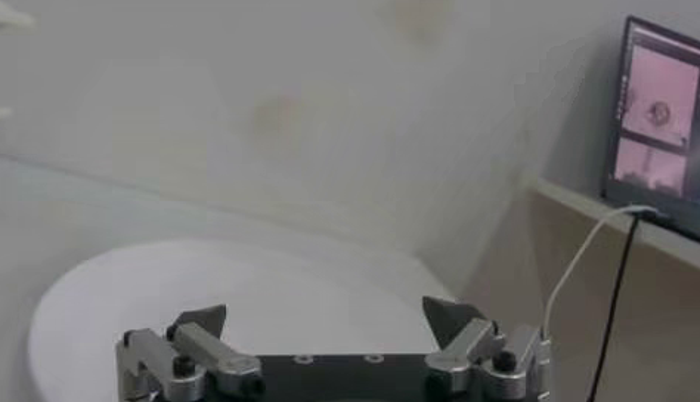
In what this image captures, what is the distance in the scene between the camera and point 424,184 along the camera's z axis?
0.75 meters

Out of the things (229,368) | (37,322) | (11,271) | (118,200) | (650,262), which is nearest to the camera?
(229,368)

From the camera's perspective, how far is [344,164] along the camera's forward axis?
27.91 inches

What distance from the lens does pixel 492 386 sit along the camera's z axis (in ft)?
0.50

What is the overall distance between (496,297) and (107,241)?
622 millimetres

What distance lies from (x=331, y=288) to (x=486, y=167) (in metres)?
0.39

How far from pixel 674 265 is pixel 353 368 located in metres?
0.90

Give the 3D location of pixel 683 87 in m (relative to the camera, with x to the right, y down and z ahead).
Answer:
(0.490, -0.167, 0.760)

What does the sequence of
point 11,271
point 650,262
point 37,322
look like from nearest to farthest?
point 37,322 < point 11,271 < point 650,262

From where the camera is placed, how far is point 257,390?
0.15m

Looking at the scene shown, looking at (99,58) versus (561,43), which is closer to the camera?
(99,58)

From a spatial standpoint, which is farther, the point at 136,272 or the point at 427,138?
the point at 427,138

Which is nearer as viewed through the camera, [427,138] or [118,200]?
[118,200]

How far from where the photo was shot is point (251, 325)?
0.39 metres

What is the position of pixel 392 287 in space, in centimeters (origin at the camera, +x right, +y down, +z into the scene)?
(4.9, 10.4, 59.5)

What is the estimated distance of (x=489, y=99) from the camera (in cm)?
74.7

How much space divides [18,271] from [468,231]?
0.62 m

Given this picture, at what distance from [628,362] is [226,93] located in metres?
0.83

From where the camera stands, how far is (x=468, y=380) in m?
0.16

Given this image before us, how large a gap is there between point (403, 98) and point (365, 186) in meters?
0.14

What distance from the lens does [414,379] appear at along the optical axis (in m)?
0.16

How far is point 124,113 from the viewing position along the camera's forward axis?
613mm

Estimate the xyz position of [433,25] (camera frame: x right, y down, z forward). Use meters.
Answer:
(0.117, -0.248, 0.700)
